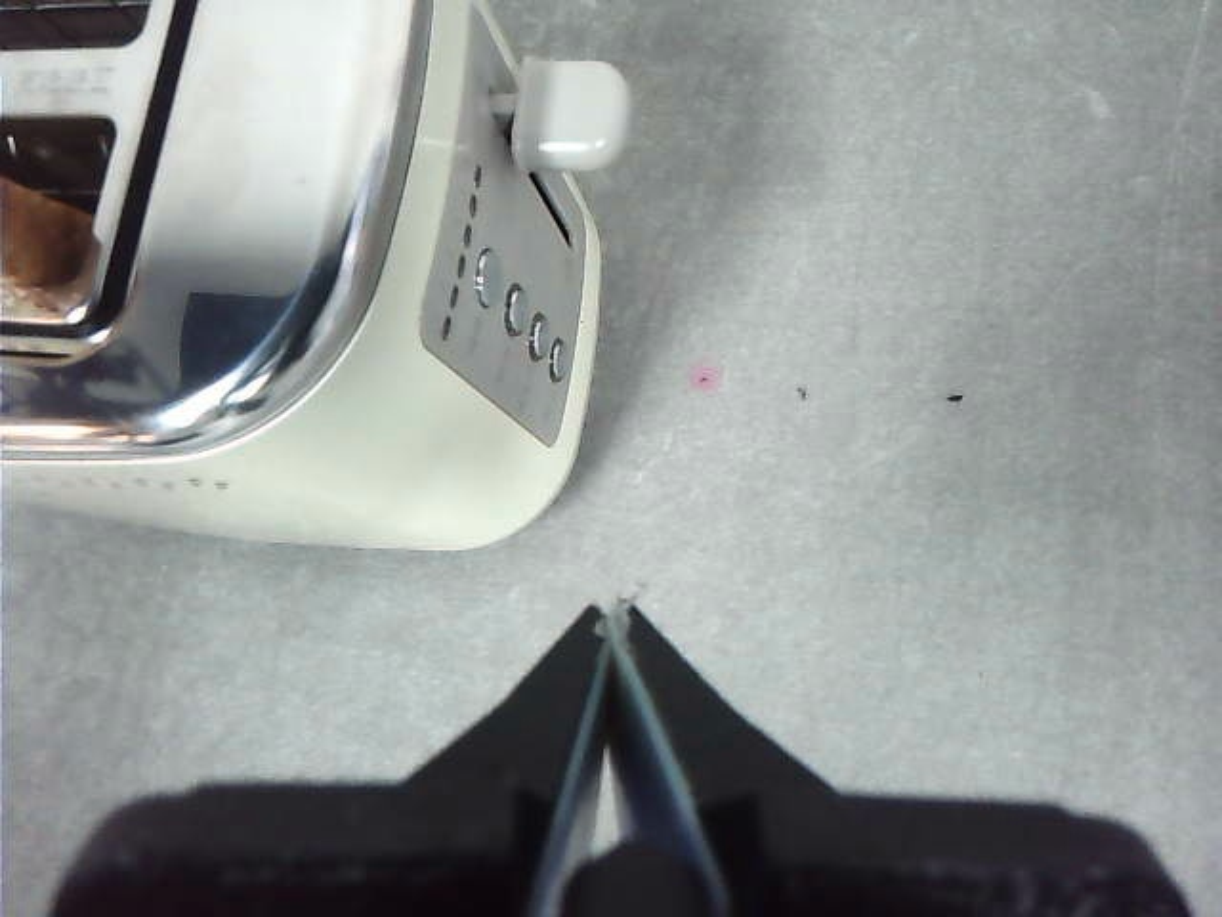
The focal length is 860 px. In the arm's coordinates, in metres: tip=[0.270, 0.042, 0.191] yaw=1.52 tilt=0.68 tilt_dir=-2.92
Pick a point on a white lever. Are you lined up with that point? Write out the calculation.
White lever: at (571, 111)
Spot straight below the gripper: (726, 667)
Error right in the picture ≈ -0.023 m
Error up in the picture ≈ 0.127 m
Picture right, in the arm's axes = (cos(yaw), sin(yaw)) = (cos(1.52), sin(1.52)) = (0.051, 0.999)
Picture up, in the arm's axes = (-sin(yaw), cos(yaw)) = (-0.999, 0.051)
Move = error right × picture right + error up × picture up = -0.023 × (0.051, 0.999) + 0.127 × (-0.999, 0.051) = (-0.128, -0.017) m
Goal = tip + move = (0.270, 0.042) + (-0.128, -0.017) = (0.142, 0.025) m
Distance to move = √((-0.128)² + (-0.017)²) = 0.129 m
Lined up (within 0.02 m)? 0.129 ≥ 0.02, so no
